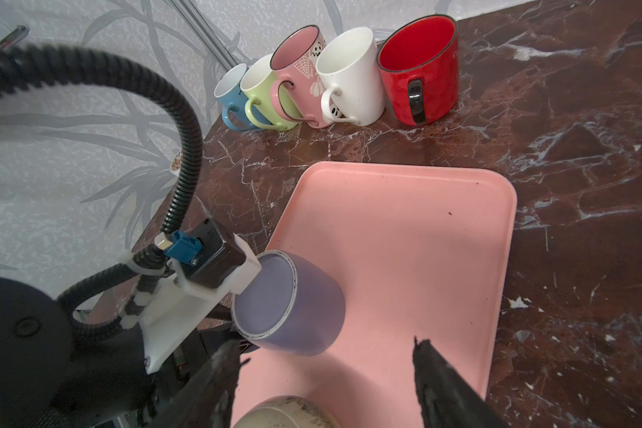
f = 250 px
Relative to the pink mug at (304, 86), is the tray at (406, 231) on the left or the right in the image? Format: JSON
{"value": "right"}
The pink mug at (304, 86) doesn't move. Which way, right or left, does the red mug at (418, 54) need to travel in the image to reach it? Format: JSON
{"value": "left"}
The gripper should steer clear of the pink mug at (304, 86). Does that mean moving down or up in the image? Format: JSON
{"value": "down"}
